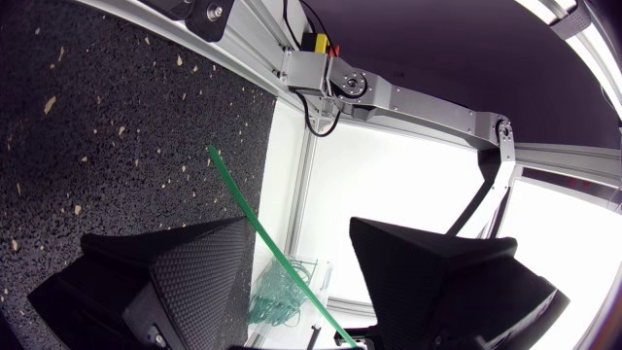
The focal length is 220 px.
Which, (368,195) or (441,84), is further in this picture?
(441,84)

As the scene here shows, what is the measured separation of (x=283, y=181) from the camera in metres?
0.579

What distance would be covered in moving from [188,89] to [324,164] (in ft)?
2.037

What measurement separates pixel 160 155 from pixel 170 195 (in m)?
0.039

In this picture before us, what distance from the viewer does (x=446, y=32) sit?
4.328 ft

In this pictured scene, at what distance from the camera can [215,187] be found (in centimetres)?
23.4

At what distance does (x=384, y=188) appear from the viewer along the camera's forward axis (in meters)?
0.717

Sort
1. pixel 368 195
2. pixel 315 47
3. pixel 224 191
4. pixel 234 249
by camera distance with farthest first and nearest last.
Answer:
pixel 368 195 → pixel 315 47 → pixel 224 191 → pixel 234 249

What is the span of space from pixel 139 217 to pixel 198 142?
90mm

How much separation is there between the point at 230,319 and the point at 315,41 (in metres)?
0.626

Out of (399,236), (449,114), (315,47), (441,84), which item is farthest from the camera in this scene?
(441,84)

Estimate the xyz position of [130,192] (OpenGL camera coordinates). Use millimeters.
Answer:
(-119, -19, -119)

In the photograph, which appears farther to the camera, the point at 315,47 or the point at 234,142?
the point at 315,47

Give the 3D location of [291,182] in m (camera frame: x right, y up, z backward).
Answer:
(-0.033, -0.055, -0.669)

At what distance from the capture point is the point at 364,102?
0.958 ft

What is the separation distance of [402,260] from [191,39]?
17.9 cm

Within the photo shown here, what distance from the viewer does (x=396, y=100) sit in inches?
11.68

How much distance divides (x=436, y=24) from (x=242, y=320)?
6.954ft

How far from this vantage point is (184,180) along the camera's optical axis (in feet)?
0.585

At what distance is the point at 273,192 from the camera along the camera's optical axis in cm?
50.8

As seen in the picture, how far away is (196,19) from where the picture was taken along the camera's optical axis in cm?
10.8

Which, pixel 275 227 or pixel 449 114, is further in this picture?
pixel 275 227

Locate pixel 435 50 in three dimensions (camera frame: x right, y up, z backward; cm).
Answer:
(133.5, 113.7, -169.4)
